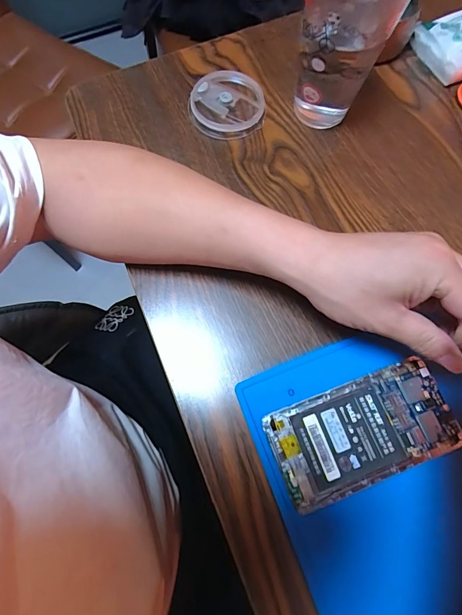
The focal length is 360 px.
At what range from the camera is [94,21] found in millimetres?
1314

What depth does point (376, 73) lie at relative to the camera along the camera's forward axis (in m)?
0.391

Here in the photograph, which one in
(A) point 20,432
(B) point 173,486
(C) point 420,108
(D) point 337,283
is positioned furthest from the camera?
(B) point 173,486

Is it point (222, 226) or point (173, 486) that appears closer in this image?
point (222, 226)

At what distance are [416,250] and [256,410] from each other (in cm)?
16.8

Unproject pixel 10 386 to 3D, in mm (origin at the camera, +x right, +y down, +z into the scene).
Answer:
(-174, 60, 283)

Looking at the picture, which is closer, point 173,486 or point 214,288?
point 214,288

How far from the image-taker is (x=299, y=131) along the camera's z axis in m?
0.375

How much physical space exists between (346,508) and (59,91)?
3.250 ft

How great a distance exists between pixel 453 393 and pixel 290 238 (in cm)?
19.1

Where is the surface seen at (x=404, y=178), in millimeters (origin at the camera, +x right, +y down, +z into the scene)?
(177, -135, 358)

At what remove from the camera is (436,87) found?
389 mm

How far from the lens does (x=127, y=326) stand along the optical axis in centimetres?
52.4

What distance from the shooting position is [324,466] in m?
0.287

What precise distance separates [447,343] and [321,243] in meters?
0.105

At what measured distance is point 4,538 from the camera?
0.264m

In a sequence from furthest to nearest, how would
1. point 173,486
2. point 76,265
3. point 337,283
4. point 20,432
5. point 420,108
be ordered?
point 76,265 → point 173,486 → point 420,108 → point 20,432 → point 337,283

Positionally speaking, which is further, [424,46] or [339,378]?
[424,46]

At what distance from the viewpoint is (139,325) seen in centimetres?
52.3

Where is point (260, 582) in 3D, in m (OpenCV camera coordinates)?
(0.020, 0.190, 0.276)

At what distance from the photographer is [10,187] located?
24.9 centimetres

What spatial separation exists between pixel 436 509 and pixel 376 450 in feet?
0.183

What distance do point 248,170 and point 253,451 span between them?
10.33 inches
